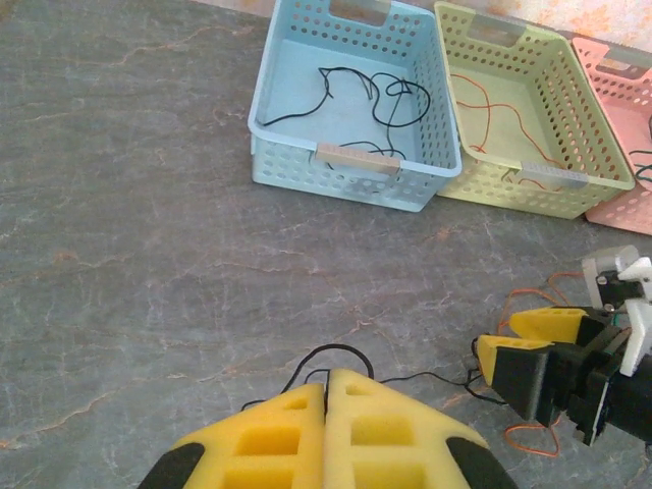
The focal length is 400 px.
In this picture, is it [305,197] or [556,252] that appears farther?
[556,252]

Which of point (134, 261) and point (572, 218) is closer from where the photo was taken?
point (134, 261)

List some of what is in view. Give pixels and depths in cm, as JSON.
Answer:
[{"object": "grey table", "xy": [133, 256], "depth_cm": 36.4}]

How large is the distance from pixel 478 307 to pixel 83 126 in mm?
458

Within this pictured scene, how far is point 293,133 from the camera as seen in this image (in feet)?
1.56

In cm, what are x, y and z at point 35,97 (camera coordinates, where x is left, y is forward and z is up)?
(31.0, 43.0, 16.1)

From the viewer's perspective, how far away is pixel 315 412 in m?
0.07

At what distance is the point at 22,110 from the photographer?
419 millimetres

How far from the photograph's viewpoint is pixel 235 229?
0.40m

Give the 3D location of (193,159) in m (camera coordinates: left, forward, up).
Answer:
(0.138, 0.432, 0.093)

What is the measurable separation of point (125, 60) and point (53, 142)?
148mm

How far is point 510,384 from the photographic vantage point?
29.8cm

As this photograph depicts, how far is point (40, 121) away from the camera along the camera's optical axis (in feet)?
1.36

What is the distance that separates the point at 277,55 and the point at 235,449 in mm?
540

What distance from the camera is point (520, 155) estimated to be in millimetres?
544

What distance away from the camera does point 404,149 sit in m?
0.50

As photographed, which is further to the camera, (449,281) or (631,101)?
(631,101)

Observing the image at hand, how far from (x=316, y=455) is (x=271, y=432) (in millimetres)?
14
